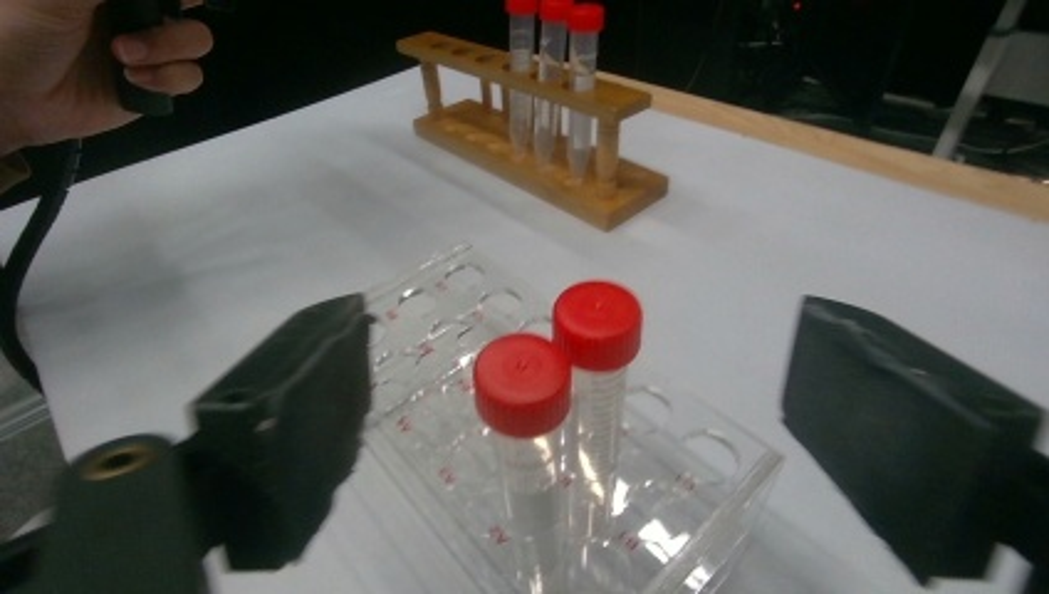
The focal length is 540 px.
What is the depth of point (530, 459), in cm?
11.8
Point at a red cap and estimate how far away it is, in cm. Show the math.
Location: (595, 308)
Opposite edges: (598, 280), (598, 370)
Apparent span = 370 - 280 = 90 px
Actual span ≈ 2.2 cm
Distance = focal length × actual span / apparent span = 540 × 2.2 / 90 = 13.2 cm
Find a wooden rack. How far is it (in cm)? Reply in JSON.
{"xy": [622, 186], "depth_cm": 38.1}
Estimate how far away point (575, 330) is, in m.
0.121
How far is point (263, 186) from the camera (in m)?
0.451
